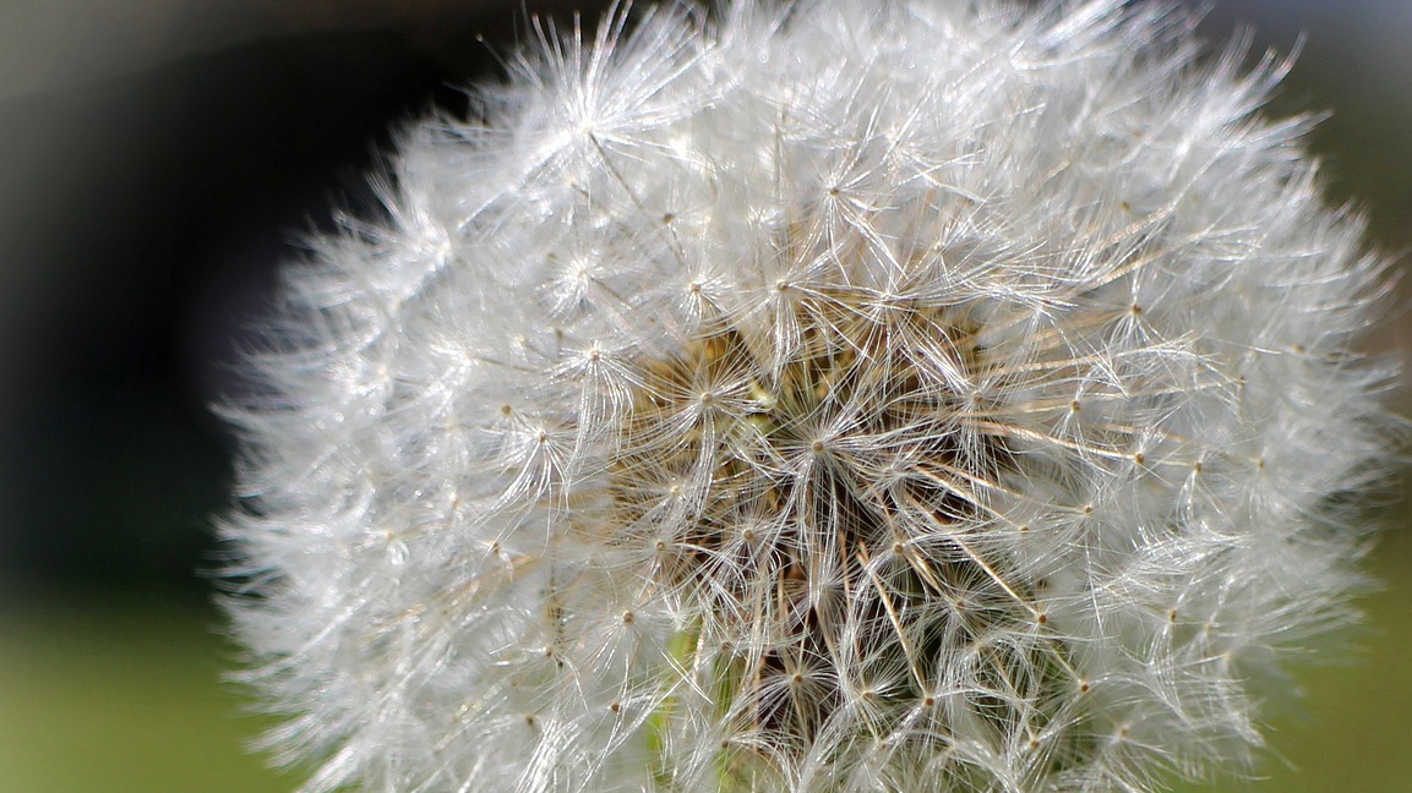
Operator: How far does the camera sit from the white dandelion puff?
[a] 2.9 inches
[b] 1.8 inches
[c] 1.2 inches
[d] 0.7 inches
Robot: b
